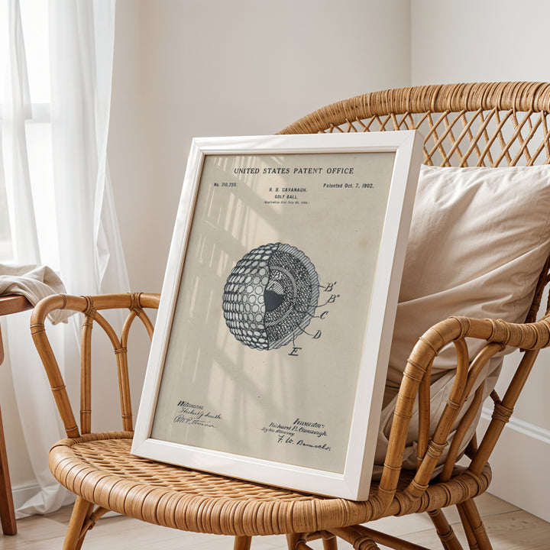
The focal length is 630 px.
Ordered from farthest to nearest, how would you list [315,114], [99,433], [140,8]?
[140,8] → [315,114] → [99,433]

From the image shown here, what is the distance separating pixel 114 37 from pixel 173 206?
50 cm

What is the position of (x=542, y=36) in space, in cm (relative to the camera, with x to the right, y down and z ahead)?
(69, -62, 163)

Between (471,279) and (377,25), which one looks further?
(377,25)

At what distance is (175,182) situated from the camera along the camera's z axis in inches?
75.5

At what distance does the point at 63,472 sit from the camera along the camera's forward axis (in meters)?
0.92

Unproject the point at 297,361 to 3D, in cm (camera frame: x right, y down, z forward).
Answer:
(3, 13, 93)

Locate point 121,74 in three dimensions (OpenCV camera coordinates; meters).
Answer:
(-0.44, -0.58, 1.82)

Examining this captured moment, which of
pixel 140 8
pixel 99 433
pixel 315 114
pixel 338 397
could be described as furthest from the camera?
pixel 140 8

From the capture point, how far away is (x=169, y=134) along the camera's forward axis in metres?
1.89

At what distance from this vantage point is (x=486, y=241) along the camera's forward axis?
39.5 inches

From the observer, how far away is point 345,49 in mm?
2049

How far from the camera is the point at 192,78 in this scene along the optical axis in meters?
1.88

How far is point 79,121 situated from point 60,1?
30 cm

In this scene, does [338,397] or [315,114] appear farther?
[315,114]

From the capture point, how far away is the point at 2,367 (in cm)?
171

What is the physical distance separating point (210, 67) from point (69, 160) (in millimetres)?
519

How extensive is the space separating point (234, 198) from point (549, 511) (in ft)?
4.06

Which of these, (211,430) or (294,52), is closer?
(211,430)

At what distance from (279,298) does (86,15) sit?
1121 millimetres

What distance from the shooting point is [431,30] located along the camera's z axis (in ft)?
6.68

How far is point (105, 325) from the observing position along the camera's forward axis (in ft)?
3.98

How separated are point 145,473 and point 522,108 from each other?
0.93 meters
